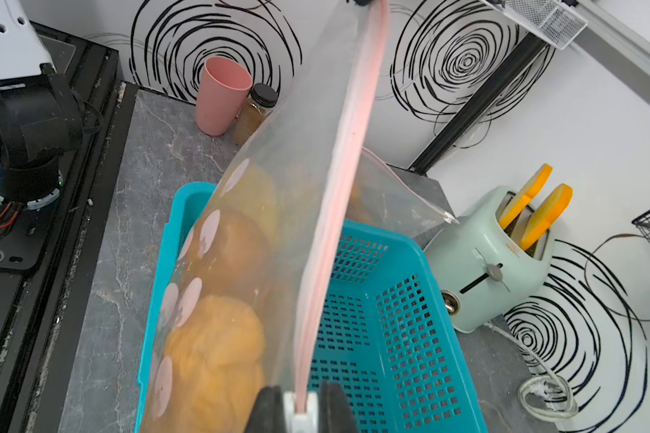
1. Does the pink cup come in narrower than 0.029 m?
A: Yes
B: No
B
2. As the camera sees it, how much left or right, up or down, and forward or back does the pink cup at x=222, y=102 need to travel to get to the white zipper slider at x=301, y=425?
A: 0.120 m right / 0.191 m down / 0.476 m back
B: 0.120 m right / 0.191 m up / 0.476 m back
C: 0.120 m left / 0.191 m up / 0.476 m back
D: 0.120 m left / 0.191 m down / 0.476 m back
A
